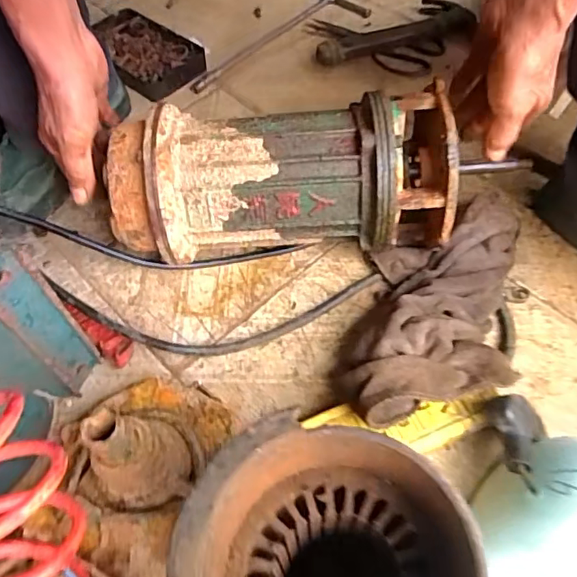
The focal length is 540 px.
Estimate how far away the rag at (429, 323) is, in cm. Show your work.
Endpoints: (517, 215), (349, 400)
Real size ≈ 22.8 cm
Size in the image = √((517 - 349)² + (400 - 215)²) = 250 px
Depth = focal length × real size / size in the image = 540 × 22.8 / 250 = 49.2 cm
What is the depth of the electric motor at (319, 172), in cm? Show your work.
Endpoints: (109, 201), (486, 164)
Real size ≈ 35.2 cm
Size in the image = √((486 - 109)² + (201 - 164)²) = 379 px
Depth = focal length × real size / size in the image = 540 × 35.2 / 379 = 50.2 cm
